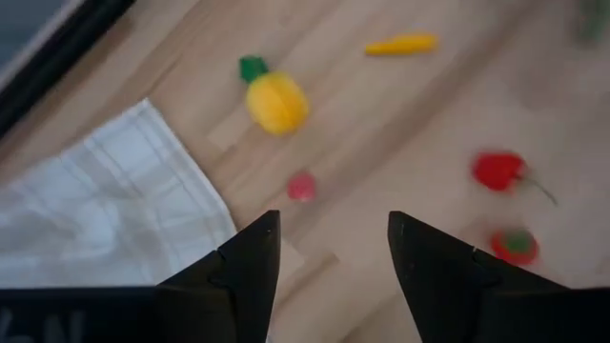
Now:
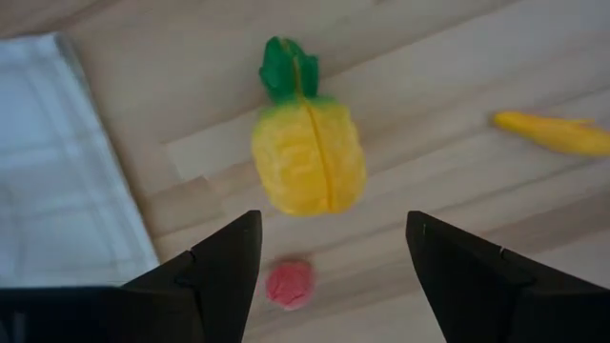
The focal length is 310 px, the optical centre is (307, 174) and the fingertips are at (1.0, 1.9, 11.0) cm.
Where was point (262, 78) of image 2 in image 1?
[241, 76]
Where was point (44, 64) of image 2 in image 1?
[144, 114]
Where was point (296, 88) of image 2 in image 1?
[256, 72]
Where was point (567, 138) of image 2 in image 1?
[408, 45]
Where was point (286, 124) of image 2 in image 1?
[257, 88]
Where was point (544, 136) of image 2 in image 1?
[398, 49]
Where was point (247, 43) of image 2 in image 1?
[229, 65]
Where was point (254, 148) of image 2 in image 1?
[249, 108]
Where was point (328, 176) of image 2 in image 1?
[288, 108]
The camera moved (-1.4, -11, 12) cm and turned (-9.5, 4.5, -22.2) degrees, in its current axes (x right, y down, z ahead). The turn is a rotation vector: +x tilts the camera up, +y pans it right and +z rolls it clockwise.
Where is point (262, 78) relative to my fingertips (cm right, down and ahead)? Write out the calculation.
Same point in image 1: (241, 76)
Lens distortion: small
Corrected for the turn = (241, 76) rotated by (9.5, -4.5, 22.2) degrees = (266, -10)
Parallax in y = -10 - 78 = -88 px
Pixels from centre = -10 - 174 = -184 px
Depth = (focal length × move down - pixels from centre × move ahead) / parallax = (310 × (-11) - (-184) × 12) / (-88) = (-3410 - (-2208)) / (-88) = -1202 / (-88) = 13.7 cm
Right of the camera = (x - centre x) × depth / focal length = (262 - 307) × 13.7 / 310 = -2.0 cm
Down from the camera = (y - centre y) × depth / focal length = (78 - 174) × 13.7 / 310 = -4.2 cm
Offset = (right, down, depth) - fingertips = (-2.0, -4.2, 13.7) - (1.0, 1.9, 11.0) = (-3.0, -6.1, 2.7) cm
Is that point where the fingertips would close? no
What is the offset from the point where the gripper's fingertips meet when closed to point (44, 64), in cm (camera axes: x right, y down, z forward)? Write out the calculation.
Same point in image 1: (144, 114)
Lens distortion: small
Corrected for the turn = (144, 114) rotated by (9.5, -4.5, 22.2) degrees = (150, -15)
Parallax in x = 150 - 44 = 106 px
Pixels from centre = 150 - 307 = -157 px
Depth = (focal length × move right - pixels from centre × move ahead) / parallax = (310 × (-1.4) - (-157) × 12) / 106 = (-434 - (-1884)) / 106 = 1450 / 106 = 13.7 cm
Right of the camera ≈ -11.8 cm
Down from the camera ≈ -5.0 cm
Offset = (right, down, depth) - fingertips = (-11.8, -5.0, 13.7) - (1.0, 1.9, 11.0) = (-12.8, -6.9, 2.7) cm
Is that point where the fingertips would close? no
